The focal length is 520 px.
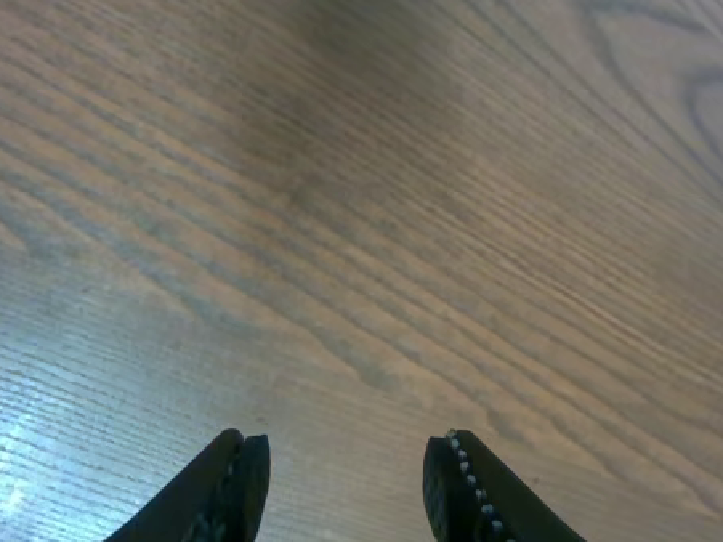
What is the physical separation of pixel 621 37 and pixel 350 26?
6.79 inches

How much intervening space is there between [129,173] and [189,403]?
0.106 meters

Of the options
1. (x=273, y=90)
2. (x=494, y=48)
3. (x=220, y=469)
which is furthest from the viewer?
(x=494, y=48)

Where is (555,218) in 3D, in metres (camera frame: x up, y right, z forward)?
(0.030, 0.111, 0.303)

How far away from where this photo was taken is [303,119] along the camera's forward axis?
0.250 meters

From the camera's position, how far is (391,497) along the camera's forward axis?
27.3cm

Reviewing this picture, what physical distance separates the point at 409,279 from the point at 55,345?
167 millimetres

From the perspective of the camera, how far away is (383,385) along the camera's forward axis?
26.9 centimetres

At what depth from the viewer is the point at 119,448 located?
0.227 metres

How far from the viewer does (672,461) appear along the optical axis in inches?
13.40

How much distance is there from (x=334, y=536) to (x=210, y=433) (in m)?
0.085

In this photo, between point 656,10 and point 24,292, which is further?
point 656,10

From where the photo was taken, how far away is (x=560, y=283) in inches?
12.02

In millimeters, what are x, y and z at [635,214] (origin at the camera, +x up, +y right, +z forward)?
(35, 168, 323)

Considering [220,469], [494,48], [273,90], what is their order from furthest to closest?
[494,48] > [273,90] > [220,469]

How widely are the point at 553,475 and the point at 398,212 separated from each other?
183mm

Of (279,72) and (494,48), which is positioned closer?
(279,72)

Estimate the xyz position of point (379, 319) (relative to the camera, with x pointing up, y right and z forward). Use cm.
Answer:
(-2.5, 0.9, 26.7)

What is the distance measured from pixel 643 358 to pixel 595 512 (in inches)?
3.92

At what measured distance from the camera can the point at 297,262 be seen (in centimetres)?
25.1

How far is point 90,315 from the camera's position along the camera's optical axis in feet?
0.725

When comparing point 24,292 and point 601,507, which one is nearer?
point 24,292

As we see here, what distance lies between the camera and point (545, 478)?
0.306m
